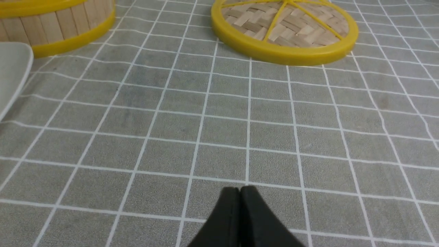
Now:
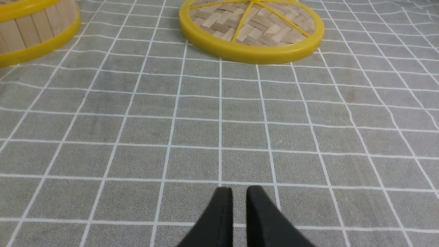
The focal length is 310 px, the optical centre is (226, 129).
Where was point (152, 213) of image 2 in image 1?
[179, 209]
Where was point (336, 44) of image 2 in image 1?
[370, 48]
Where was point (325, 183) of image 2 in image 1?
[354, 191]
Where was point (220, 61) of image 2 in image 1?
[250, 61]
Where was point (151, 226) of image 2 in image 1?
[178, 221]
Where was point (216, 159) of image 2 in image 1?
[244, 159]
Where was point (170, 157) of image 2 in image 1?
[199, 155]
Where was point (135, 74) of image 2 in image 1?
[166, 70]
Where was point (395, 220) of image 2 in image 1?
[427, 234]
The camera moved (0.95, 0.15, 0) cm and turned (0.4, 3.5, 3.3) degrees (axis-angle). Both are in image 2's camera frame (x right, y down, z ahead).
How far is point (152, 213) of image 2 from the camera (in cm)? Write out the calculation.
Match in image 1: (179, 209)
Lens distortion: small
Corrected for the turn = (179, 209) rotated by (-0.4, -3.5, -3.3) degrees = (164, 215)
Parallax in x = 164 - 152 = 12 px
Pixels from centre = 164 - 226 = -62 px
Depth = (focal length * move right - pixels from centre * move ahead) / parallax = (310 * 0.95 - (-62) * 0) / 12 = (294.5 - 0) / 12 = 294.5 / 12 = 24.5 cm
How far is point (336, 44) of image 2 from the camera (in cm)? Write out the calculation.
Match in image 1: (370, 48)
Lens distortion: small
Corrected for the turn = (370, 48) rotated by (-0.4, -3.5, -3.3) degrees = (343, 45)
Parallax in x = 343 - 336 = 7 px, too small to triangulate
Depth ≈ 49.1 cm
